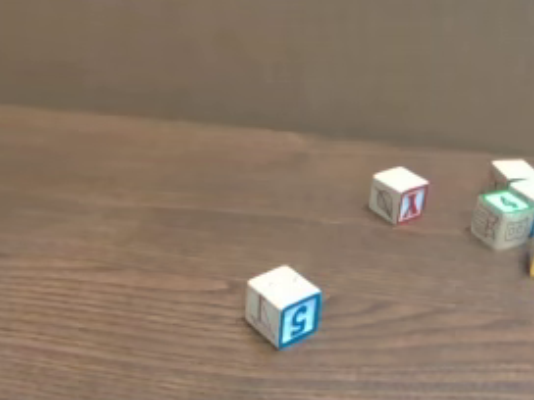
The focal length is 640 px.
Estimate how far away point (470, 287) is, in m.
0.415
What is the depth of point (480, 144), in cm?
62.1
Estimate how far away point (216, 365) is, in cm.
34.2
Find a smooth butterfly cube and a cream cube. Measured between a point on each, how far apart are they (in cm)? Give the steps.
Smooth butterfly cube: pixel (281, 297), depth ~ 34.9 cm
Cream cube: pixel (399, 189), depth ~ 46.8 cm
Offset across the image ~ 10.9 cm
Depth offset = 46.8 - 34.9 = 11.9 cm
Distance = sqrt(offset across the image**2 + depth offset**2) = sqrt(10.9**2 + 11.9**2) = 16.1 cm
